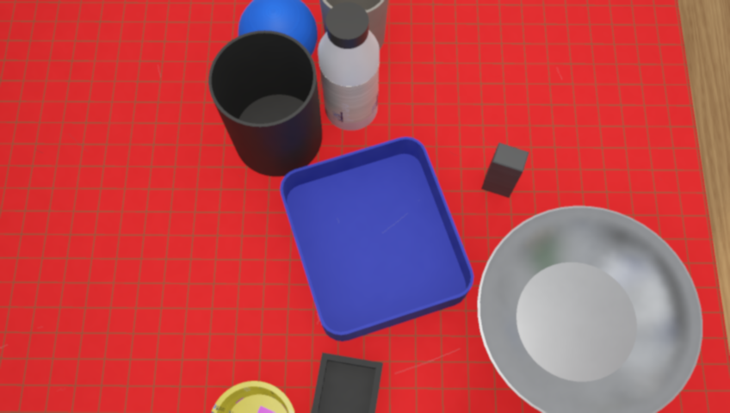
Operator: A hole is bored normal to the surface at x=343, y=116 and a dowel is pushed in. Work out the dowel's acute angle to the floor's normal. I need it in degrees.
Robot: Approx. 90 deg.
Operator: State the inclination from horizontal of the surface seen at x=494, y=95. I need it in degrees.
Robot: Approx. 0 deg.
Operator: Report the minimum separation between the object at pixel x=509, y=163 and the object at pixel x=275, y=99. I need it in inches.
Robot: Approx. 5.4in.
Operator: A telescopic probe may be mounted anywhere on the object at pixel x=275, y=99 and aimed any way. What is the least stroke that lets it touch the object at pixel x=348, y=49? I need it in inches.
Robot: Approx. 0.2in.
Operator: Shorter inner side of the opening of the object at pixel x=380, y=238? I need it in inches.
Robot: Approx. 4.6in.
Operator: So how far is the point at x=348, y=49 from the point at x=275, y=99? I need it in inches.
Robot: Approx. 5.1in.
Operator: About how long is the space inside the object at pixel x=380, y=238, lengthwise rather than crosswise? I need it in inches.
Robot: Approx. 5.2in.
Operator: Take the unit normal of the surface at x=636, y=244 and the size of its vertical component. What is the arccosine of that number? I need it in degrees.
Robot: Approx. 49 deg.
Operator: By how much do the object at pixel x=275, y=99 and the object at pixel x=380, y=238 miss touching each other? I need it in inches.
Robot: Approx. 0.4in.
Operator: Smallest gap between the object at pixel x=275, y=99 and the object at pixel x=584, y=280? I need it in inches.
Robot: Approx. 6.6in.
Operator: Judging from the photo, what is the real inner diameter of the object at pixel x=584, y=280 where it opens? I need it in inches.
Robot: Approx. 6.3in.
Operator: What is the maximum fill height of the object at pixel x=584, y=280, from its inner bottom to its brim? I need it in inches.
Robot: Approx. 1.4in.
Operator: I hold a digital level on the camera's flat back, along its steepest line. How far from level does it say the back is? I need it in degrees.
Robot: Approx. 19 deg.
